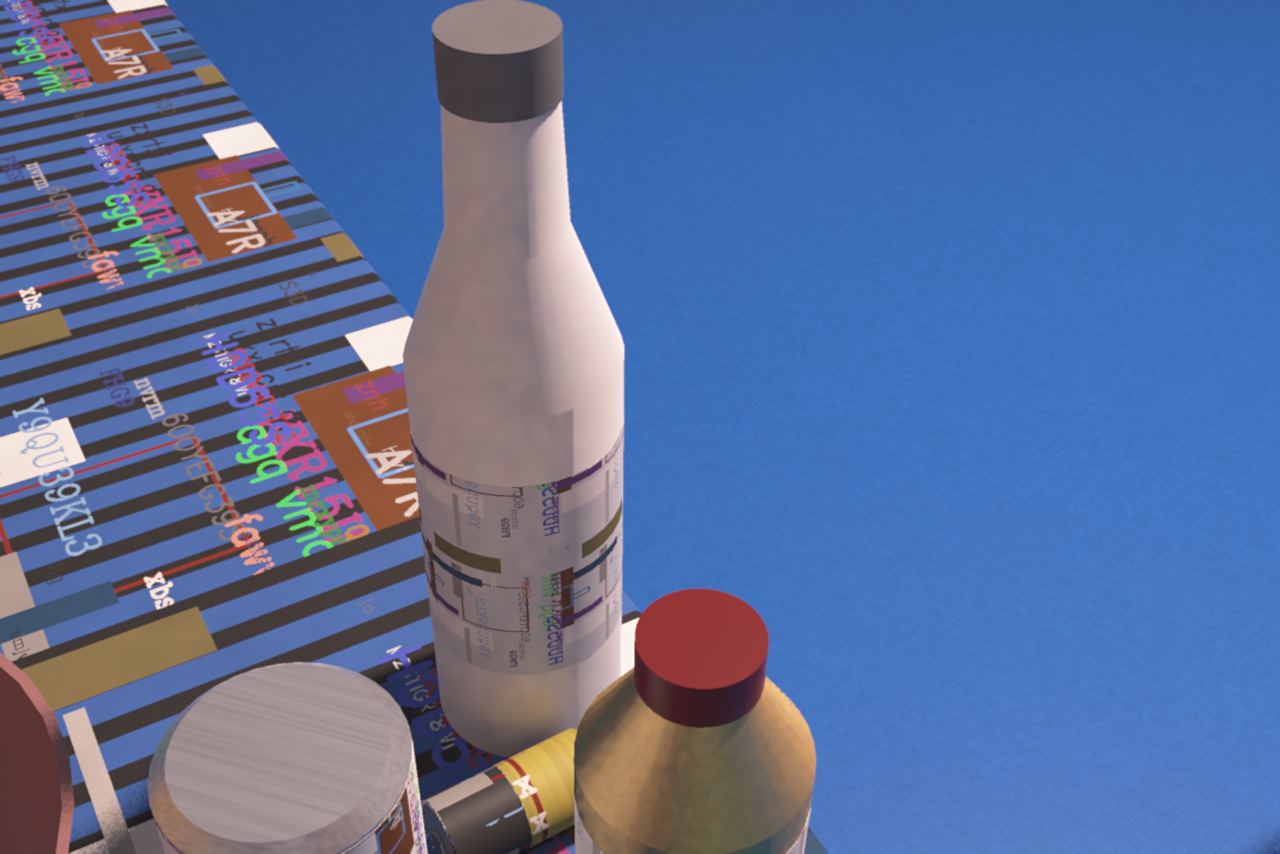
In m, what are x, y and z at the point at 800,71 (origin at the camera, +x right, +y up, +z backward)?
(0.280, 0.620, -2.527)

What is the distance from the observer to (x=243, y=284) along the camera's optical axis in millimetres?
662

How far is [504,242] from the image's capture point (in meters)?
0.354

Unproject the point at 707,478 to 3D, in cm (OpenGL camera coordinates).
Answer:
(7.9, -6.0, -169.3)

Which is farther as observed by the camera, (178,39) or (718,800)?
(178,39)

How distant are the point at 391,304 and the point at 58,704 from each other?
24.4cm

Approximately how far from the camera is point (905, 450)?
1737 mm

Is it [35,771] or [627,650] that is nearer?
[35,771]

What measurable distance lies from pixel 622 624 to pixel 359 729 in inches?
8.33

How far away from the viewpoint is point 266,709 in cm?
30.2

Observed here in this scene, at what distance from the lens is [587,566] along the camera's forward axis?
41.5cm

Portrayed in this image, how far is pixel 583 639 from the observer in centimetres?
43.3

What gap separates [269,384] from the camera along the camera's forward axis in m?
0.605

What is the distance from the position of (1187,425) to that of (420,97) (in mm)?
1345

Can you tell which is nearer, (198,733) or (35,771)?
(198,733)

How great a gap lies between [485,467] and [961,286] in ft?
5.625

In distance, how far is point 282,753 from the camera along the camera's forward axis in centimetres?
29.3
